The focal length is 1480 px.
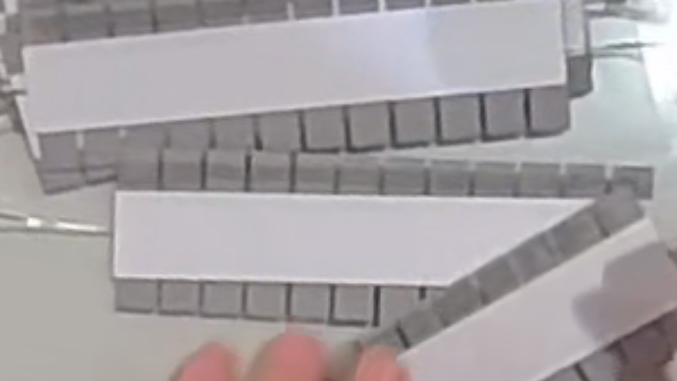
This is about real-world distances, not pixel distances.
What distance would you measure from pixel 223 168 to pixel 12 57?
56 millimetres

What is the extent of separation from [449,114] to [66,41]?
0.300ft

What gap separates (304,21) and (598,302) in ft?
0.307

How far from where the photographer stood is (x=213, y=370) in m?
0.327

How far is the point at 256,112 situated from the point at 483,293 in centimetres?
6.8

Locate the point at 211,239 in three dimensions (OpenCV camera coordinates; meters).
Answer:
(-0.030, 0.012, 0.350)

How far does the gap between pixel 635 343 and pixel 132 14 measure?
138 millimetres

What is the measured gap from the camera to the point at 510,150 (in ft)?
1.158

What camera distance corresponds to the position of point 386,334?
1.140 ft

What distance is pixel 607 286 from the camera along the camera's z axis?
0.337 metres

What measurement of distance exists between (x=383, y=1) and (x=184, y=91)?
0.168 ft

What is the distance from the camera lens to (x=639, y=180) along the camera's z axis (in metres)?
0.340

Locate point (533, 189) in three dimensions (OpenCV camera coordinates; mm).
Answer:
(45, 0, 346)

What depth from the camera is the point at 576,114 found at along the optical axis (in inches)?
13.88

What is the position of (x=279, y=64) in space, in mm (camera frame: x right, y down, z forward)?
(-14, -29, 346)

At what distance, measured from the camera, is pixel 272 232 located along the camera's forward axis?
0.350m

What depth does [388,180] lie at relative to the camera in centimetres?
34.9

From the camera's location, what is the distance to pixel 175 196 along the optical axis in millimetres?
349
